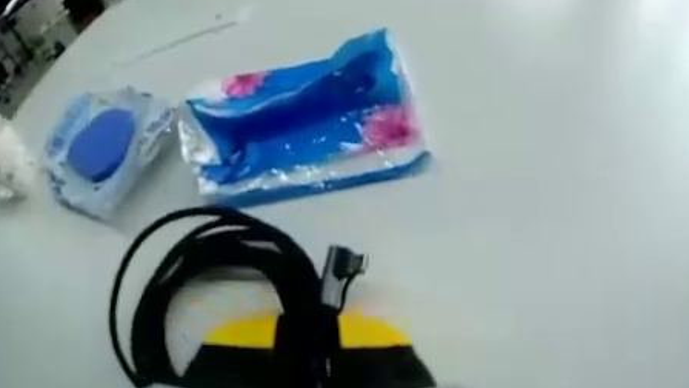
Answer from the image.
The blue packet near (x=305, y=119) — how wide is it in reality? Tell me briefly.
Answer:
13.5cm
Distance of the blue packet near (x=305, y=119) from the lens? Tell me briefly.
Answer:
The blue packet near (x=305, y=119) sits about 18.4cm away.
